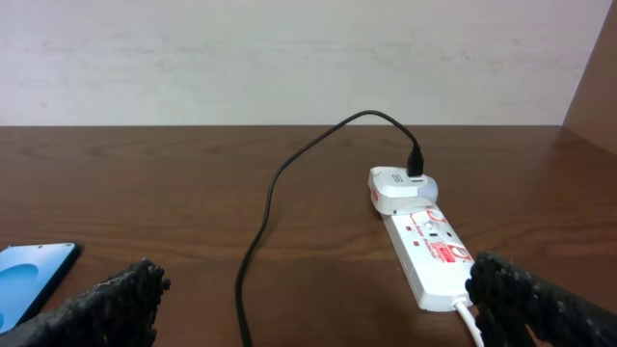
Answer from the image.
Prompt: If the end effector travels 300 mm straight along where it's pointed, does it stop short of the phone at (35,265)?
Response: No

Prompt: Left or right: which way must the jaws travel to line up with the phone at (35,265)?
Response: left

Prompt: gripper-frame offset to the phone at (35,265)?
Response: Left 261 mm, down 134 mm, forward 160 mm

